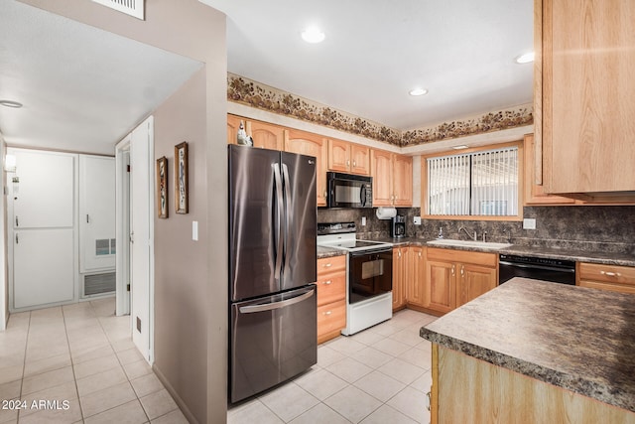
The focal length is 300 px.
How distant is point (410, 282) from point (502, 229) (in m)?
1.31

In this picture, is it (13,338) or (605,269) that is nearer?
(605,269)

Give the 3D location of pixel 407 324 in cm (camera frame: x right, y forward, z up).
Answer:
(105, 351, -131)

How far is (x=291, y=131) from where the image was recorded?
301cm

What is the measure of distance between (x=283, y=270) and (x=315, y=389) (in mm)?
932

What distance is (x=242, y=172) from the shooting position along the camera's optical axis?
2.00 m

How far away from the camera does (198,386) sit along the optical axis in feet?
6.09

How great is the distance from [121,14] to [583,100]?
1.90 meters

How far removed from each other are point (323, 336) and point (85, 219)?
3.83 meters

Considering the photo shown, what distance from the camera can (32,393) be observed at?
2.21 meters

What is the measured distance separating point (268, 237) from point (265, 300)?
45 centimetres

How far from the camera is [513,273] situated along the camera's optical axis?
3.04m

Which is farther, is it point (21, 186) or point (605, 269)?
point (21, 186)

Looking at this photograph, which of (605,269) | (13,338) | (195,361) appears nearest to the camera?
(195,361)

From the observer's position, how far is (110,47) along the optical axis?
1568mm

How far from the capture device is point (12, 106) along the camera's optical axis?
235 centimetres

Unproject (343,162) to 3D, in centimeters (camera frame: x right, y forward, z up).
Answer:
(31, 355, 59)

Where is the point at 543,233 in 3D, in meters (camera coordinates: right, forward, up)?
(2.59, 3.43, -0.25)

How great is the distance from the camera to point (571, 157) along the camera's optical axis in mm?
710

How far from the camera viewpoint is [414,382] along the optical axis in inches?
91.8

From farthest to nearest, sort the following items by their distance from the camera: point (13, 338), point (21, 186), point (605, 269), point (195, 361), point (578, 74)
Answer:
1. point (21, 186)
2. point (13, 338)
3. point (605, 269)
4. point (195, 361)
5. point (578, 74)

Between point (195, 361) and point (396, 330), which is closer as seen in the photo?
point (195, 361)

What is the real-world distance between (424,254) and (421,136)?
1.70m
